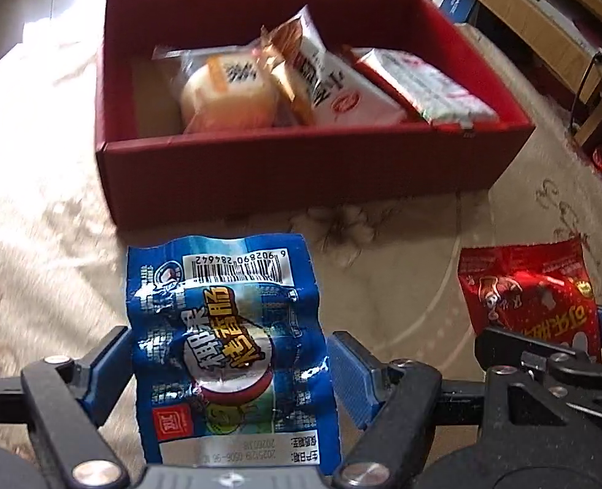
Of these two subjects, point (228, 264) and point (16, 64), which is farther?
point (16, 64)

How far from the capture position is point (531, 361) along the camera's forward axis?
0.137 metres

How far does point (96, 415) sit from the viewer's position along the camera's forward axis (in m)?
0.092

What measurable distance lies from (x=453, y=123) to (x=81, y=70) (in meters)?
0.279

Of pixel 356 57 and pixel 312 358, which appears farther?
pixel 356 57

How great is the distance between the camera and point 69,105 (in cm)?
29.3

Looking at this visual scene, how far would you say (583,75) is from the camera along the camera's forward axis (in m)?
0.497

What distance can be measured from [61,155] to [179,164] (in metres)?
0.113

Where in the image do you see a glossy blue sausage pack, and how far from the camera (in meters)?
(227,346), 0.139 meters

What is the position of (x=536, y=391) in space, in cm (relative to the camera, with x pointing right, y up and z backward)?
(5.2, -3.1, -8.6)

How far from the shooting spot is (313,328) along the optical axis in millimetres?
151

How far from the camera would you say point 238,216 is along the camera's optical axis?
27.2 centimetres

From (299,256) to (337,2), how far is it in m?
0.280

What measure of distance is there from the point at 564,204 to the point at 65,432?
0.396m

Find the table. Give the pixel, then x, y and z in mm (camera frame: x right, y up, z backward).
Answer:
(30, 199), at (-166, 27, -246)

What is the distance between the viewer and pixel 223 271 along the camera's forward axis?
0.497ft

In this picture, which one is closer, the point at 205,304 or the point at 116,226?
the point at 205,304

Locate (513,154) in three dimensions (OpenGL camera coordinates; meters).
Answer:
(0.155, 0.062, -0.300)

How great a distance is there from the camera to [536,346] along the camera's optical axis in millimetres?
143
